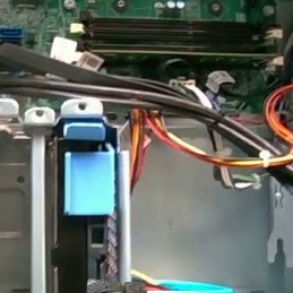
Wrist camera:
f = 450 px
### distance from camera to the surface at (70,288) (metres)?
0.188

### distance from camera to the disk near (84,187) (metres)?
0.186

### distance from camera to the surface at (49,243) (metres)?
0.190

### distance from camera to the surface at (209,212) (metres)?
0.366

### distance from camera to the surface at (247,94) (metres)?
0.355

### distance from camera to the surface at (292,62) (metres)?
0.356

